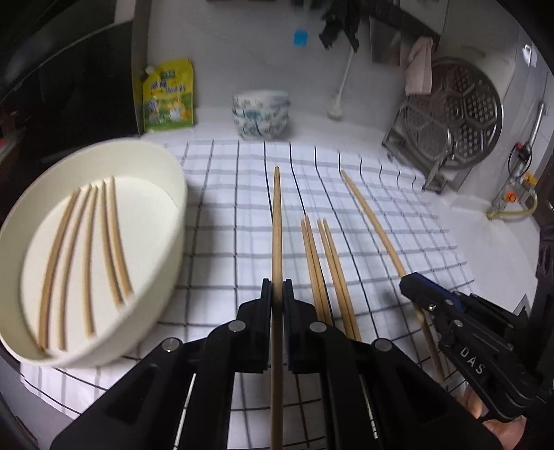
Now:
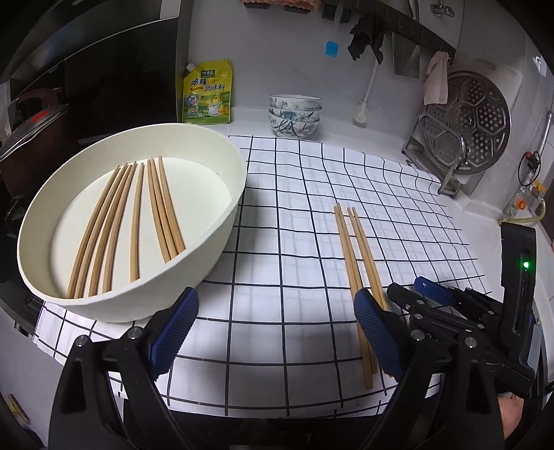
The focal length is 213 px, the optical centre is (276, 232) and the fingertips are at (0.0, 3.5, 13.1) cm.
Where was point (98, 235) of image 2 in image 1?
[57, 273]
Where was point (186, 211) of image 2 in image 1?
[134, 242]
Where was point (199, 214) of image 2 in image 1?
[147, 246]
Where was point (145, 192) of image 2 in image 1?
[97, 222]
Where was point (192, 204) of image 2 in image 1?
[140, 233]
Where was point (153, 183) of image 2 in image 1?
[105, 210]
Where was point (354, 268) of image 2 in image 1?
[322, 297]
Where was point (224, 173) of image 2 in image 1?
[173, 195]
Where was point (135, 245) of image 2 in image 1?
[87, 289]
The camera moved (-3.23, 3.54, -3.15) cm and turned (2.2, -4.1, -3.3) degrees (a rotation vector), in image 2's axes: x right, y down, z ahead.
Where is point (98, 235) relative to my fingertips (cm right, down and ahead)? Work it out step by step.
In image 1: (57, 273)
Lens distortion: too large to triangulate
Depth by eye ≈ 18.1 cm
Right of the camera ≈ -20.5 cm
Down from the camera ≈ 0.4 cm
Offset = (right, down, depth) - fingertips = (-20.5, 0.4, 18.1) - (0.0, 3.5, 13.1) = (-20.5, -3.1, 5.0) cm
Between the fingers? no
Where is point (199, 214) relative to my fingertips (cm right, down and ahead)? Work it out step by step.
In image 1: (147, 246)
Lens distortion: too large to triangulate
Depth by eye ≈ 22.7 cm
Right of the camera ≈ -8.6 cm
Down from the camera ≈ -2.0 cm
Offset = (right, down, depth) - fingertips = (-8.6, -2.0, 22.7) - (0.0, 3.5, 13.1) = (-8.6, -5.5, 9.6) cm
Between the fingers? no
